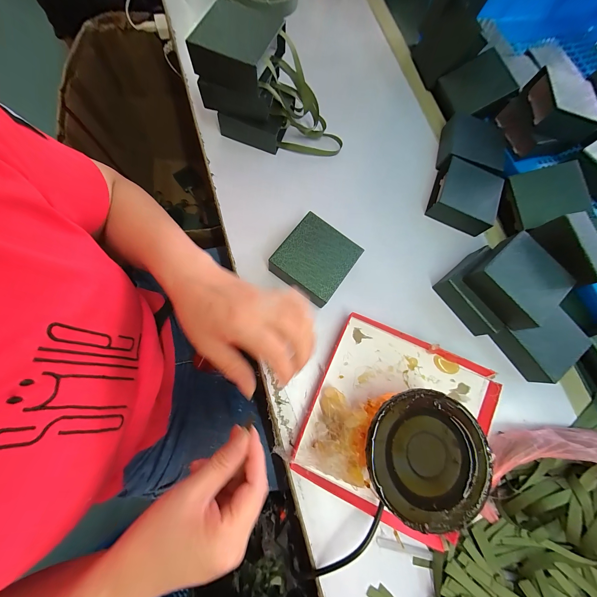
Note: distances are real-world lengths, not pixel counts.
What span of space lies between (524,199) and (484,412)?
35.6 centimetres

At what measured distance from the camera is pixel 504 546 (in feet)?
0.95

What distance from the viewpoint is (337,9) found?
47.8cm

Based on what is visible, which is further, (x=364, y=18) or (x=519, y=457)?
(x=364, y=18)

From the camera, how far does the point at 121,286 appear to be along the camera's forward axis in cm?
23.7

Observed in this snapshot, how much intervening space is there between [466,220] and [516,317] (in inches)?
6.24

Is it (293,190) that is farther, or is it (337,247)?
(293,190)

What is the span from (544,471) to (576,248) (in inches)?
10.82

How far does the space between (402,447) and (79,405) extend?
279 mm

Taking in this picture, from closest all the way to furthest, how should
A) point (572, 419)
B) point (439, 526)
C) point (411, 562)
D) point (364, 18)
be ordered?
point (439, 526) < point (411, 562) < point (572, 419) < point (364, 18)

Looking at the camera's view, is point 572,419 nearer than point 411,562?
No

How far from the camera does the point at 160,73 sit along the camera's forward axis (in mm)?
781

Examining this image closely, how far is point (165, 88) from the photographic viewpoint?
2.682 feet

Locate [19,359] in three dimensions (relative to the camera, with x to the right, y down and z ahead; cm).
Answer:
(-17.4, 3.8, 15.6)

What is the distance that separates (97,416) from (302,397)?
0.20m

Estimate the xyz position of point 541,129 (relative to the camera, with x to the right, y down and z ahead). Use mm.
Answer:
(387, -269, 401)

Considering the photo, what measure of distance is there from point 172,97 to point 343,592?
1.23 metres

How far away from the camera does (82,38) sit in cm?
66.2

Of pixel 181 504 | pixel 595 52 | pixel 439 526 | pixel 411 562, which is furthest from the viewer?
pixel 595 52

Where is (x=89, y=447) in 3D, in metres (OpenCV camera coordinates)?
(-0.163, 0.116, 0.196)

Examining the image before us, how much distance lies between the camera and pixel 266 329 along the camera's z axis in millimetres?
209

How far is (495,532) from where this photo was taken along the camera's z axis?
294mm

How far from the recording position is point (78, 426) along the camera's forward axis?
0.624ft
